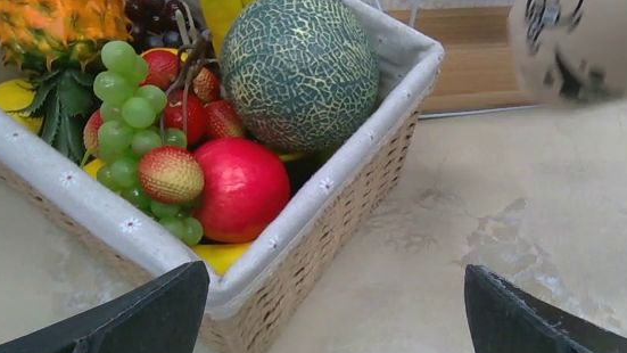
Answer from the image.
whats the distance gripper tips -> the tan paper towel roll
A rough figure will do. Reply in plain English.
From the end effector fingertips to the tan paper towel roll it is 7 in.
